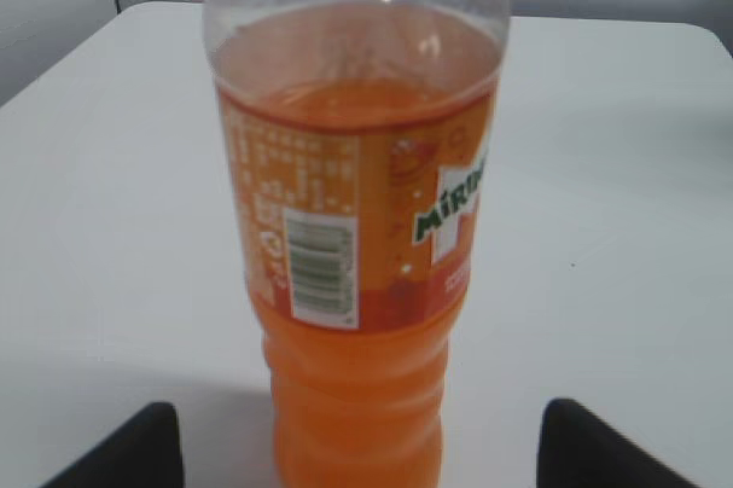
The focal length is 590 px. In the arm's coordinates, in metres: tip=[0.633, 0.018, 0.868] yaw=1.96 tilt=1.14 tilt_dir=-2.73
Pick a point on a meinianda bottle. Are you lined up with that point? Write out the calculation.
Meinianda bottle: at (359, 314)
Where the gripper would land if lowered straight down: below the image
Gap right in the image ≈ 0.000 m
Gap up in the image ≈ 0.026 m
Image right, in the arm's axes = (cos(yaw), sin(yaw)) = (cos(1.96), sin(1.96)) = (-0.379, 0.925)
Image up, in the arm's axes = (-sin(yaw), cos(yaw)) = (-0.925, -0.379)
Move = gap right * image right + gap up * image up = 0.000 * (-0.379, 0.925) + 0.026 * (-0.925, -0.379) = (-0.024, -0.010) m
Target = tip + move = (0.633, 0.018) + (-0.024, -0.010) = (0.609, 0.008) m
Distance to move = sqrt((-0.024)^2 + (-0.010)^2) = 0.026 m
Lined up (within 0.02 m)? 0.026 >= 0.02, so no
